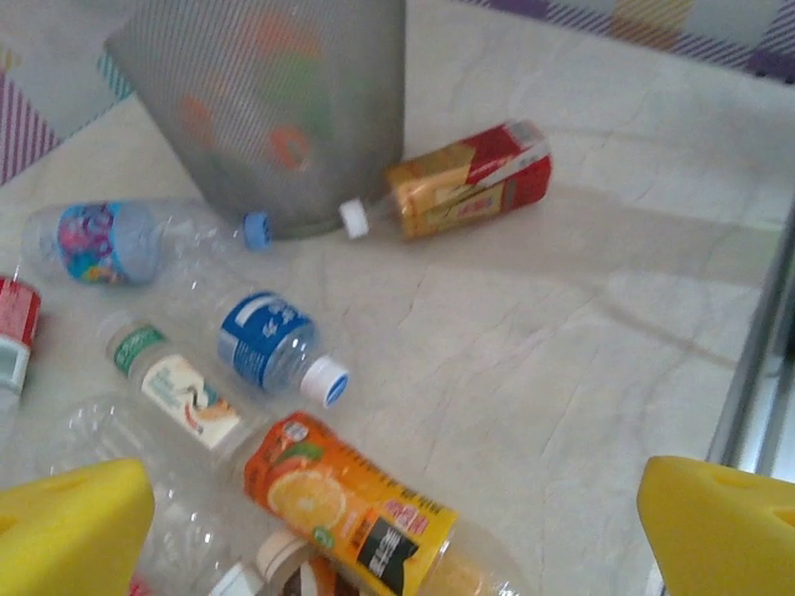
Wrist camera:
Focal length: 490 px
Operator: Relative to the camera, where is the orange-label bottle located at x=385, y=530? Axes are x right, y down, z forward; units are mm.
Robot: (-3, 125, 263)
